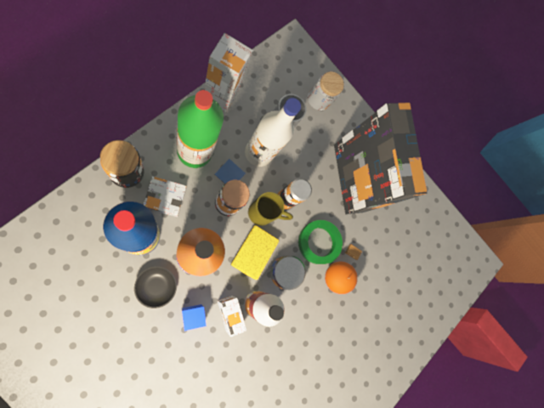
> Tell me the distance between the camera and the box near (164, 196).
A. 43.0 cm
B. 88.5 cm
C. 10.1 cm
D. 20.9 cm
B.
> Determine the additional camera distance of the block near (194, 317) over the bottle near (132, 228).
A. 34.1 cm
B. 21.9 cm
B.
> Is it the spot at (359, 115) or the spot at (138, 284) that's closer to the camera?
A. the spot at (359, 115)
B. the spot at (138, 284)
B.
